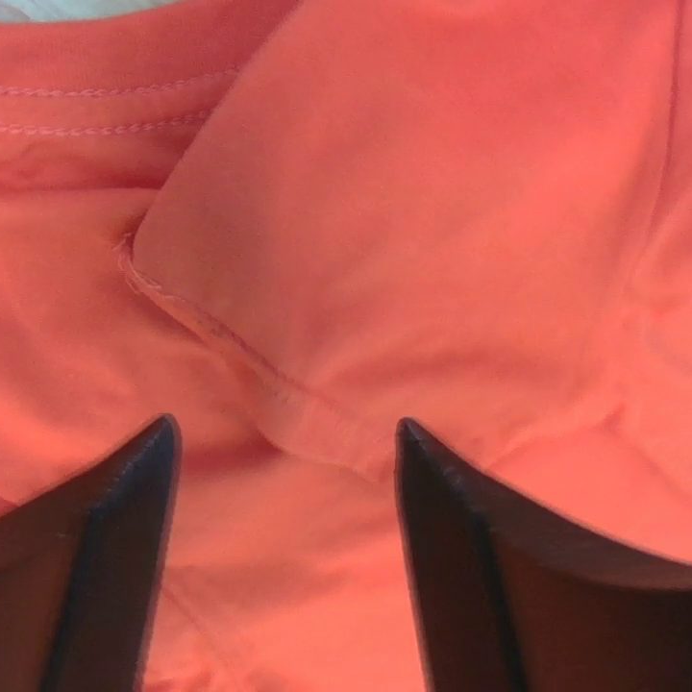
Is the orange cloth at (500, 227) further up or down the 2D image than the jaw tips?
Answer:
up
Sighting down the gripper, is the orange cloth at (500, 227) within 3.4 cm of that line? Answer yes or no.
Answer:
no
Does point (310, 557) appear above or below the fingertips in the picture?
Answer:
below
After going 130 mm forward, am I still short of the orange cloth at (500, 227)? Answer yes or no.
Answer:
no
